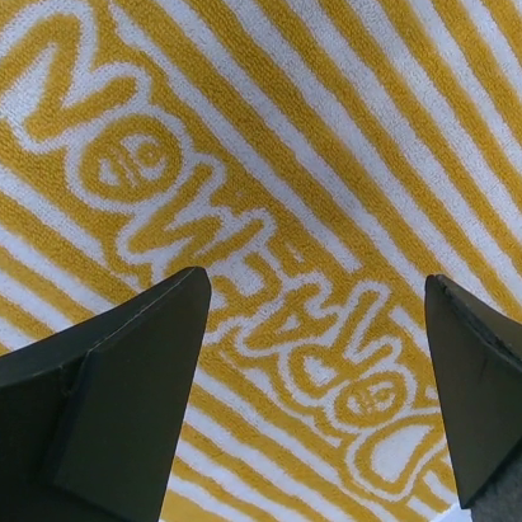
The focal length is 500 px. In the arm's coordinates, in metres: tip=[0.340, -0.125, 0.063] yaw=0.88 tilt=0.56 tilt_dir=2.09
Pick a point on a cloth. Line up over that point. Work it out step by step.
Cloth: at (327, 111)
Going straight down, the gripper lands at: (294, 227)
Offset right in the picture ≈ 0.012 m
Offset up in the picture ≈ 0.044 m
Picture right, in the arm's axes = (cos(yaw), sin(yaw)) = (cos(0.88), sin(0.88)) = (0.637, 0.771)
Picture up, in the arm's axes = (-sin(yaw), cos(yaw)) = (-0.771, 0.637)
Move = offset right × picture right + offset up × picture up = 0.012 × (0.637, 0.771) + 0.044 × (-0.771, 0.637) = (-0.026, 0.037) m
Goal = tip + move = (0.340, -0.125) + (-0.026, 0.037) = (0.314, -0.088) m
Length of the move = √((-0.026)² + 0.037²) = 0.045 m
Lined up to begin with (within 0.02 m)? 0.045 ≥ 0.02, so no
